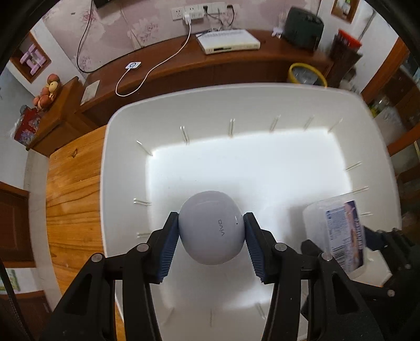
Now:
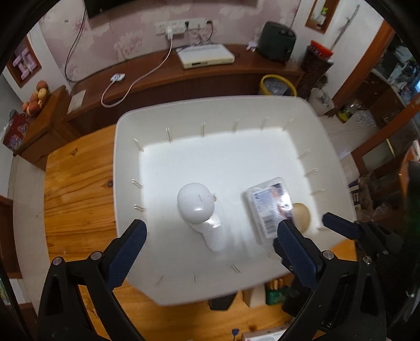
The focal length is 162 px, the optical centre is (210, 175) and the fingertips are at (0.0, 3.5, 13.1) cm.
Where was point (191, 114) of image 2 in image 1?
[215, 109]
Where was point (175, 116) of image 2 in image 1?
[191, 111]
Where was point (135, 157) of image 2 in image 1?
[140, 164]
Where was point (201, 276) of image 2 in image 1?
[218, 312]
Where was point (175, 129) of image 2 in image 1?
[193, 128]
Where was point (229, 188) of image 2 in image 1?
[268, 202]
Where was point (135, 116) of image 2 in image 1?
[135, 110]
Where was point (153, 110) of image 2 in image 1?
[162, 101]
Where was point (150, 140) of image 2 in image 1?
[160, 142]
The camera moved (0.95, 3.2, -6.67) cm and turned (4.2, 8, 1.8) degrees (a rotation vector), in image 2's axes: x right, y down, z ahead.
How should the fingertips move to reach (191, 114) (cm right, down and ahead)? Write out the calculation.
Match in image 1: (215, 109)
Lens distortion: small
With the camera's turn undone = (215, 109) rotated by (-4.2, -8, -1.8) degrees = (191, 122)
Disparity in y = 122 - 114 = 8 px, too small to triangulate
Depth by eye ≈ 22.5 cm
Right of the camera ≈ -2.8 cm
Down from the camera ≈ -8.9 cm
From the fingertips = (right, down, depth) - fingertips = (-2.8, -8.9, 22.5) - (0.0, 3.5, 13.1) = (-2.8, -12.4, 9.4) cm
Between the fingers? no
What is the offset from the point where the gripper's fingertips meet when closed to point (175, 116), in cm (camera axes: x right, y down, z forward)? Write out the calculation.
Match in image 1: (191, 111)
Lens distortion: small
With the camera's turn undone = (191, 111) rotated by (-4.2, -8, -1.8) degrees = (166, 124)
Disparity in x = 166 - 175 = -9 px, too small to triangulate
Depth by eye ≈ 22.0 cm
Right of the camera ≈ -5.1 cm
Down from the camera ≈ -8.5 cm
From the fingertips = (right, down, depth) - fingertips = (-5.1, -8.5, 22.0) - (0.0, 3.5, 13.1) = (-5.1, -12.0, 8.9) cm
Between the fingers? no
